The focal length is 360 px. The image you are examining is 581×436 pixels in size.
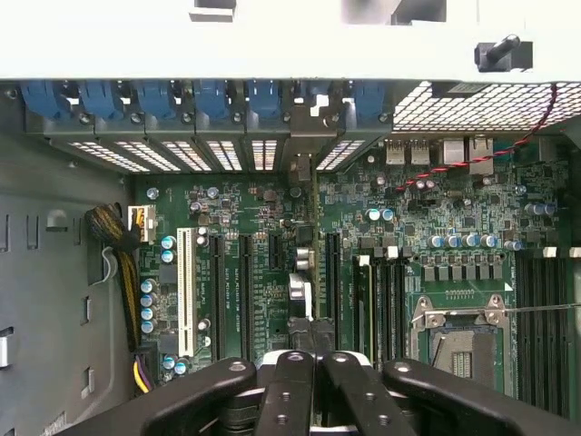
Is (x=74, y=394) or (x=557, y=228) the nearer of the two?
(x=74, y=394)

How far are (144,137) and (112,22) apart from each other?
0.05 meters

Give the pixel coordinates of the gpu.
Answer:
(313,236)

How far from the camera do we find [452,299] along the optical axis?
263 mm

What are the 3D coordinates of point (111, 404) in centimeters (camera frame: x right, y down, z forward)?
(-10.9, 11.2, 21.7)

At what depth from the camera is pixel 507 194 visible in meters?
0.27

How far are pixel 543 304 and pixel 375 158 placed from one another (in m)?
0.17

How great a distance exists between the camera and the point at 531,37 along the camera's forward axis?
11.3 centimetres

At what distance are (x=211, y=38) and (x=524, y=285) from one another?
0.905ft

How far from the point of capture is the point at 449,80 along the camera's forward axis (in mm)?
111

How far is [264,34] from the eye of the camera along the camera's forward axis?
107 mm

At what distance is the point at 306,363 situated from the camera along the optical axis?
0.349 feet

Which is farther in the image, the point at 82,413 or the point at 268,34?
the point at 82,413

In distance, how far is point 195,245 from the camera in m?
0.25

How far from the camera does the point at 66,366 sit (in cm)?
17.1

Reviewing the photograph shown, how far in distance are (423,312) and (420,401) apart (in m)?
0.18

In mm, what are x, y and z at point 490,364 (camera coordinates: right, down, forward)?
(150, 106, 263)

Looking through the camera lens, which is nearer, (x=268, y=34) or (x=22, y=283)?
(x=268, y=34)
